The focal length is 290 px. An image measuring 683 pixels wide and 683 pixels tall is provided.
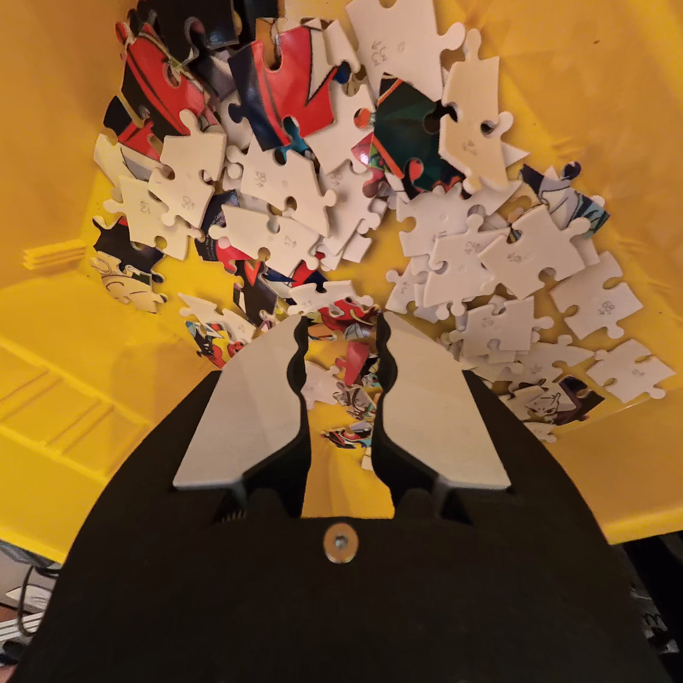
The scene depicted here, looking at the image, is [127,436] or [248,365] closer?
[248,365]

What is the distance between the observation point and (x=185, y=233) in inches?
5.23

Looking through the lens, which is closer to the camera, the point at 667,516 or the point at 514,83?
the point at 514,83

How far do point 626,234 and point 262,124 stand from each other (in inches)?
5.23

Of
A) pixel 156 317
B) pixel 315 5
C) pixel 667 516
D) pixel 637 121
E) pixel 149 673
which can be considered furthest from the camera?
pixel 156 317

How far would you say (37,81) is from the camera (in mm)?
87

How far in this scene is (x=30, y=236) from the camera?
0.123 m

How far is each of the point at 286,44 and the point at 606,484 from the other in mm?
217

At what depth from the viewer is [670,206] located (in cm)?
7.9

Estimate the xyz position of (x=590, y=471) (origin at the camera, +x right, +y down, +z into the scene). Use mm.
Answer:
(126, 66, 147)

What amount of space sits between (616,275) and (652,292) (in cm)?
1.9

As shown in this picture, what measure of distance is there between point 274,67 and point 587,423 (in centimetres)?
21.4

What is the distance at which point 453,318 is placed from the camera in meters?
0.135

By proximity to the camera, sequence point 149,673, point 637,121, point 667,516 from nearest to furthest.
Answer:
point 149,673
point 637,121
point 667,516

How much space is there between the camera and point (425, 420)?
7.6 centimetres

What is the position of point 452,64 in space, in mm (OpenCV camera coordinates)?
(34, -86, 91)

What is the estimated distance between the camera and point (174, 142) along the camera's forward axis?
0.107 m

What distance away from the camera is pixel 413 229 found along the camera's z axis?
4.36 inches

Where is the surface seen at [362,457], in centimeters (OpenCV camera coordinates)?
(1.5, 8.3, 20.8)

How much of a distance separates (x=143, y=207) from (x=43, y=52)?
49 mm

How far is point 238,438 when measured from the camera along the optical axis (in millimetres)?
71

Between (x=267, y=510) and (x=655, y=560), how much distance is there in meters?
0.496

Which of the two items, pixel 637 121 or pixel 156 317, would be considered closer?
pixel 637 121
